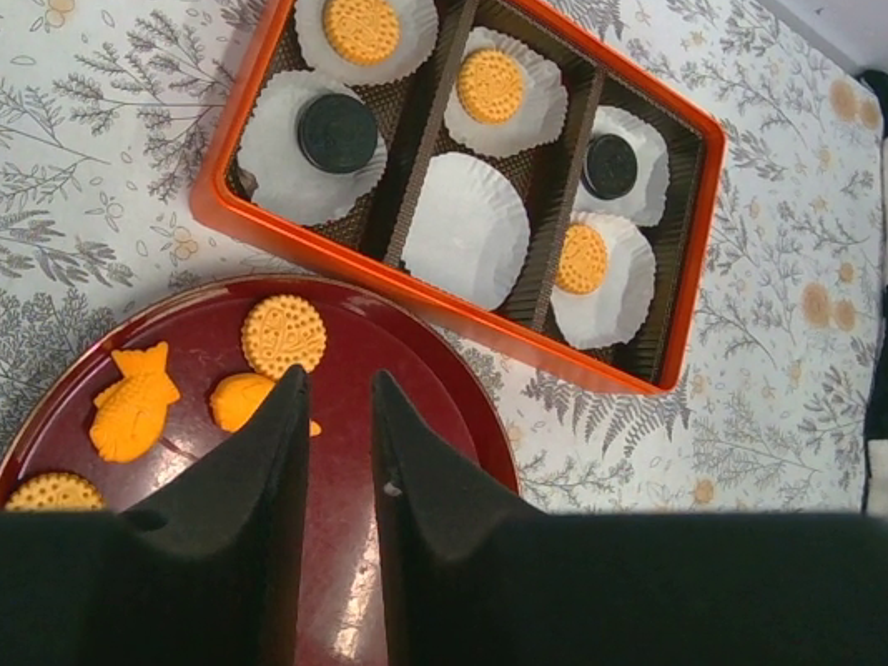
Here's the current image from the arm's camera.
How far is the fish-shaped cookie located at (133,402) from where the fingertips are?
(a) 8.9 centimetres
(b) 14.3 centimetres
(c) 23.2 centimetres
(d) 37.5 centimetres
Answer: c
